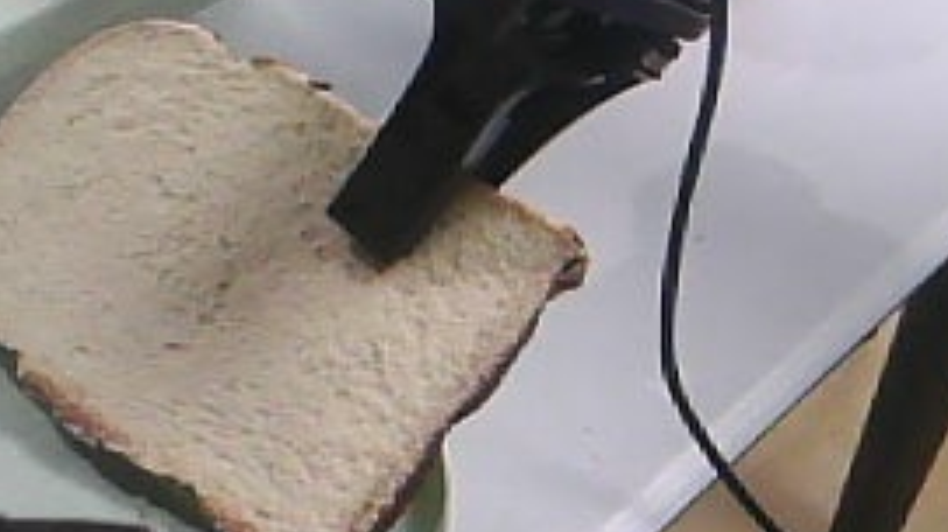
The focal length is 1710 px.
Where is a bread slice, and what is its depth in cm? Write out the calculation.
Location: (141, 246)
Endpoints: (99, 447), (355, 114)
Apparent size = √((355 - 99)² + (447 - 114)²) = 420 px
Actual size ≈ 9.9 cm
Depth = focal length · actual size / apparent size = 1710 · 9.9 / 420 = 40.3 cm
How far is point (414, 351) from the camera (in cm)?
40.0
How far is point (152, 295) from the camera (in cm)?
41.1
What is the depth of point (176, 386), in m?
0.403
